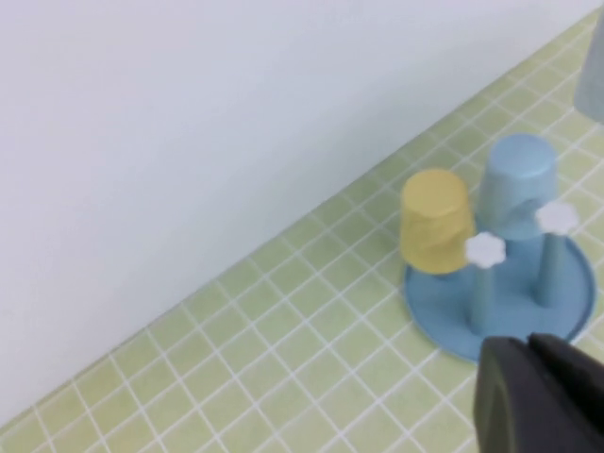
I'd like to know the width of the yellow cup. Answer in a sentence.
Measured across, the yellow cup comes to 64 millimeters.
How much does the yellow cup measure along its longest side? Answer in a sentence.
Physically, the yellow cup is about 98 millimeters in length.
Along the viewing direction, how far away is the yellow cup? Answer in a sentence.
The yellow cup has a depth from the camera of 495 millimeters.
